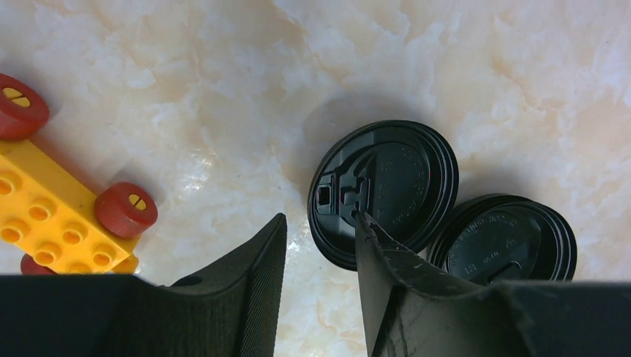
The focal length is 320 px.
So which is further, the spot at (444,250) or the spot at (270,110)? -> the spot at (444,250)
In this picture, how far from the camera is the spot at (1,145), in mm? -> 130 mm
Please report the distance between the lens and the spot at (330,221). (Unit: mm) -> 189 mm
